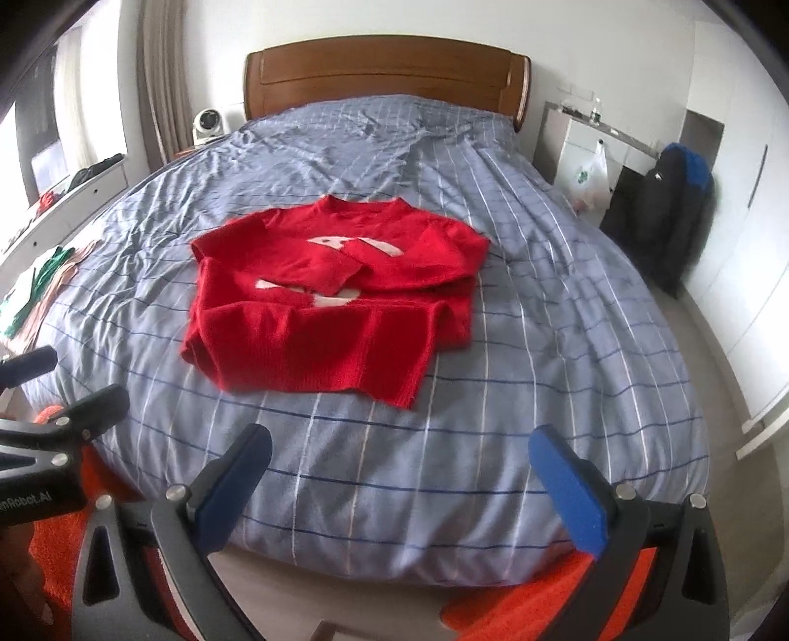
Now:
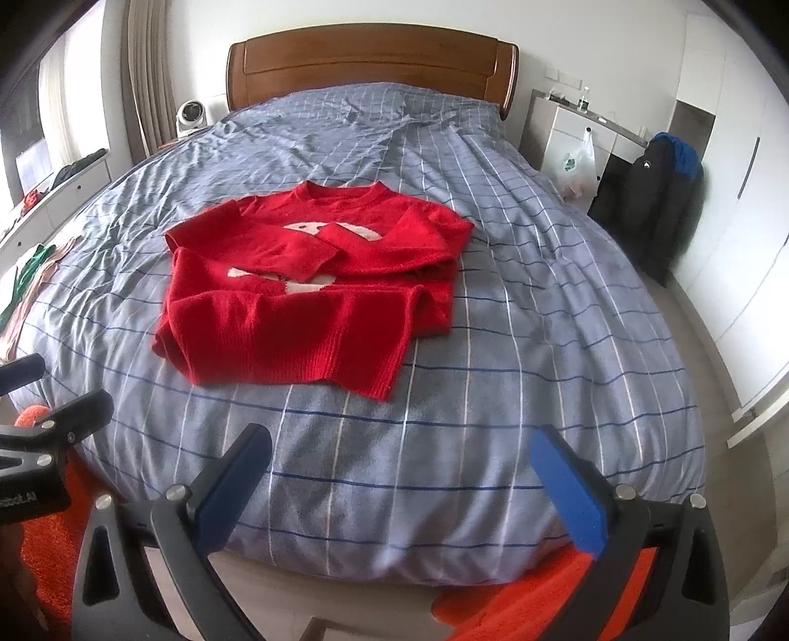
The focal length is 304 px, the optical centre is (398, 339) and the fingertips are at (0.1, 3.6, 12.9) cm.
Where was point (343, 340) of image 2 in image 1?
[370, 352]
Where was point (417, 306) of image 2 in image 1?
[439, 321]
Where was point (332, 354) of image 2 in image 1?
[359, 365]
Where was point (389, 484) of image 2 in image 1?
[411, 487]
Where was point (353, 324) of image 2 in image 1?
[379, 337]
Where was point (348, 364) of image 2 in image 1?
[375, 374]
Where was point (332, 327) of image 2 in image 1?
[358, 340]
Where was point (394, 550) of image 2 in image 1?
[413, 550]
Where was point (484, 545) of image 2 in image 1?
[497, 546]
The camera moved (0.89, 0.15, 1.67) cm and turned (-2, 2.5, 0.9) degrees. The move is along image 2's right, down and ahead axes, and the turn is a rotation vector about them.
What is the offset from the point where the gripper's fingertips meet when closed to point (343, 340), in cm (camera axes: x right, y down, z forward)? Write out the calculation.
In image 1: (370, 352)
Lens distortion: small
Corrected for the turn = (370, 352) rotated by (2, -2.5, -0.9) degrees = (357, 342)
Disparity in x = 357 - 343 = 14 px
Pixels from centre = 357 - 398 = -41 px
Depth = (focal length × move right - pixels from centre × move ahead) / disparity = (304 × 0.89 - (-41) × 1.67) / 14 = (270.56 - (-68.47)) / 14 = 339.03 / 14 = 24.2 cm
Right of the camera = (x - centre x) × depth / focal length = (343 - 398) × 24.2 / 304 = -4.4 cm
Down from the camera = (y - centre y) × depth / focal length = (340 - 339) × 24.2 / 304 = 0.1 cm
From the fingertips = (right, down, depth) - fingertips = (-4.4, 0.1, 24.2) - (0.1, 3.6, 12.9) = (-4.5, -3.5, 11.3) cm
If I closed now, would that point be between the fingertips? no
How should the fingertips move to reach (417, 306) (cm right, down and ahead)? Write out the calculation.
In image 1: (439, 321)
Lens distortion: small
Corrected for the turn = (439, 321) rotated by (2, -2.5, -0.9) degrees = (425, 310)
Disparity in x = 425 - 417 = 8 px, too small to triangulate
Depth ≈ 27.3 cm
Right of the camera = (x - centre x) × depth / focal length = (417 - 398) × 27.3 / 304 = 1.7 cm
Down from the camera = (y - centre y) × depth / focal length = (306 - 339) × 27.3 / 304 = -3.0 cm
From the fingertips = (right, down, depth) - fingertips = (1.7, -3.0, 27.3) - (0.1, 3.6, 12.9) = (1.6, -6.6, 14.4) cm
If I closed now, would that point be between the fingertips? no
